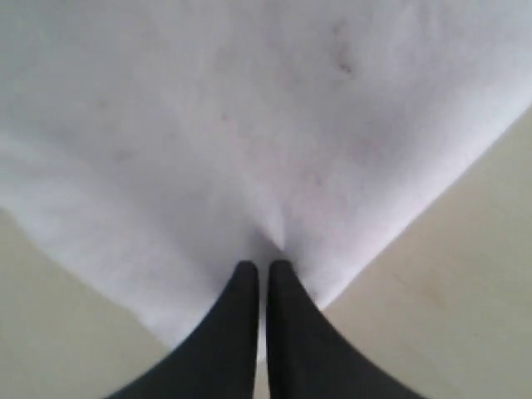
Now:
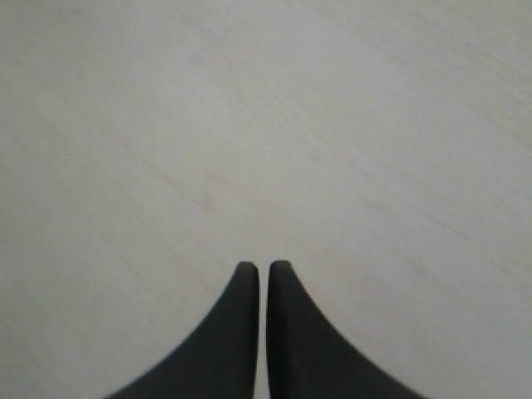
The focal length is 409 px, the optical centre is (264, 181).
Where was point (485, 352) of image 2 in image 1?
out of view
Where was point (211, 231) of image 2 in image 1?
[442, 346]
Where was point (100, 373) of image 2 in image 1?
out of view
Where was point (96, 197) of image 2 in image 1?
[211, 247]
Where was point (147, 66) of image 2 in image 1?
[334, 28]
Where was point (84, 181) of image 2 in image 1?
[187, 217]
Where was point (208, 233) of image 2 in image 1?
[435, 349]
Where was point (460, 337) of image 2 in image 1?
out of view
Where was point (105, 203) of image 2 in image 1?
[228, 259]
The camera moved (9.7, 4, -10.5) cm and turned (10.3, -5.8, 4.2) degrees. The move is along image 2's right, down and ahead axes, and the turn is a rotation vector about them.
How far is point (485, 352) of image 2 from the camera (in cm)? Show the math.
In image 1: out of view, so can't triangulate
Estimated depth ≈ 16.3 cm
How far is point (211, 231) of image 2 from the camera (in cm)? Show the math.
In image 1: (442, 346)
Lens distortion: small
Corrected for the turn = (442, 346) rotated by (-10.3, 5.8, -4.2) degrees = (531, 434)
Disparity in x = 531 − 211 = 320 px
Pixels from centre = 531 − 264 = 267 px
Depth = (focal length × move right − pixels from centre × move ahead) / disparity = (409 × 9.7 − 267 × (-10.5)) / 320 = (3967.3 − (-2803.5)) / 320 = 6770.8 / 320 = 21.2 cm
